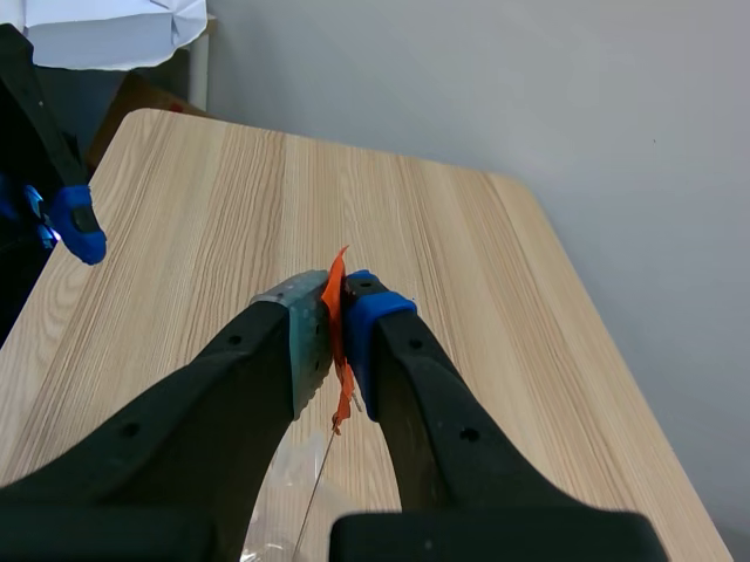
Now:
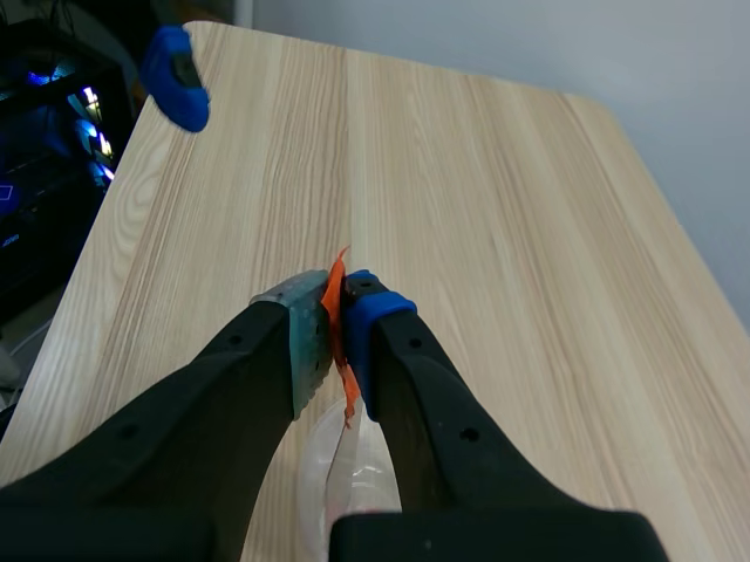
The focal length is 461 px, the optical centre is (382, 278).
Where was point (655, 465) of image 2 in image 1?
hidden
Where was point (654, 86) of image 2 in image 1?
[565, 169]
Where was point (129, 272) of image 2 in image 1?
[54, 355]
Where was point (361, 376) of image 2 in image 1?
on the gripper
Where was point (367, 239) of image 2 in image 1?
hidden
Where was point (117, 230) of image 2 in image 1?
[46, 314]
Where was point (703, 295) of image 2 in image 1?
[606, 362]
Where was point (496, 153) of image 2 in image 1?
[420, 232]
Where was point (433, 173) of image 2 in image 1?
[359, 252]
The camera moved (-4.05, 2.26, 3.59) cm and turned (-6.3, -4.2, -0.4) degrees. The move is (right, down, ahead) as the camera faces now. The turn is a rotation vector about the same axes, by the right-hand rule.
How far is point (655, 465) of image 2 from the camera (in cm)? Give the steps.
Match in image 1: hidden, so can't triangulate
Depth ≈ 34.0 cm
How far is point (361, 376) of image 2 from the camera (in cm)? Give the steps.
Match in image 1: it moves with the camera, so can't triangulate
Depth ≈ 10.8 cm
